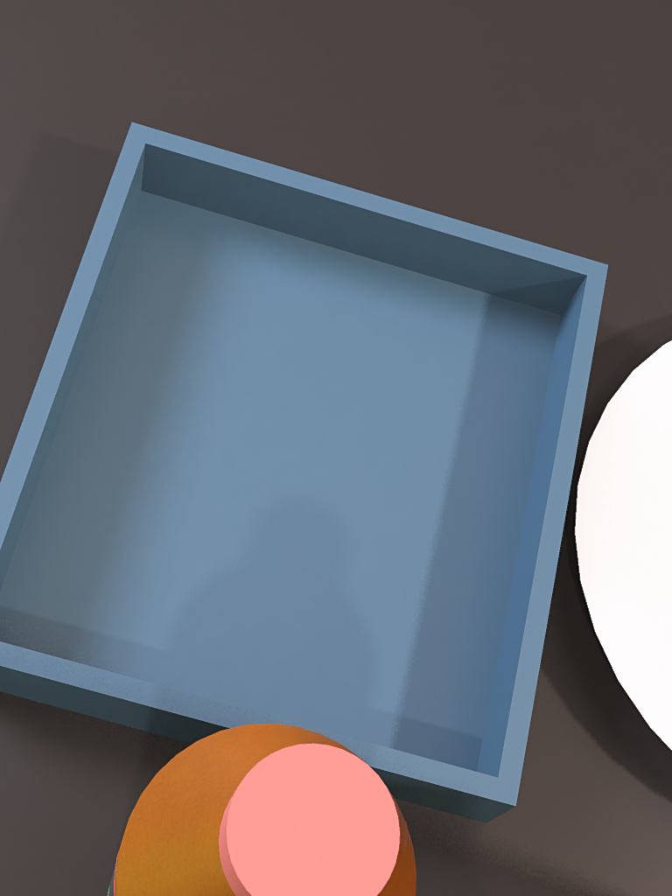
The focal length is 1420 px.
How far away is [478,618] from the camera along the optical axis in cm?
46.1

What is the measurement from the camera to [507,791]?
16.18 inches

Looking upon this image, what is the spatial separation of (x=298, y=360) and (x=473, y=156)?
116 mm

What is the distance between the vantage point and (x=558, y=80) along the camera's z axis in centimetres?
56.1

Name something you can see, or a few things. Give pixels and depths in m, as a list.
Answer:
- tray (299,472): 0.471 m

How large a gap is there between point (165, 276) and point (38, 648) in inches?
5.45

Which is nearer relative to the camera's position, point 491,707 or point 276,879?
point 276,879

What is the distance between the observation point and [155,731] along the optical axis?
42.9cm

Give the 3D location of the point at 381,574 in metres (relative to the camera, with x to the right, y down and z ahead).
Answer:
(0.015, 0.041, 0.461)

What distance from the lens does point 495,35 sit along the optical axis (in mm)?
565

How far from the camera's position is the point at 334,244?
0.506 meters

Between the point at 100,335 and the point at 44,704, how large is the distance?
0.126 m

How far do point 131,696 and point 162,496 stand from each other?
78mm

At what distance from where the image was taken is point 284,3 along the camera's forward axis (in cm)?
55.2

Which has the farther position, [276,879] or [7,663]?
[7,663]

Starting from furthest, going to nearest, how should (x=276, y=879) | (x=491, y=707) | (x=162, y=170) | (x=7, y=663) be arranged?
(x=162, y=170), (x=491, y=707), (x=7, y=663), (x=276, y=879)

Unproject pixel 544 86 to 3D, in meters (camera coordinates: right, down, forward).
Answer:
(0.082, -0.143, 0.559)

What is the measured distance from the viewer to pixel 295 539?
1.513 ft
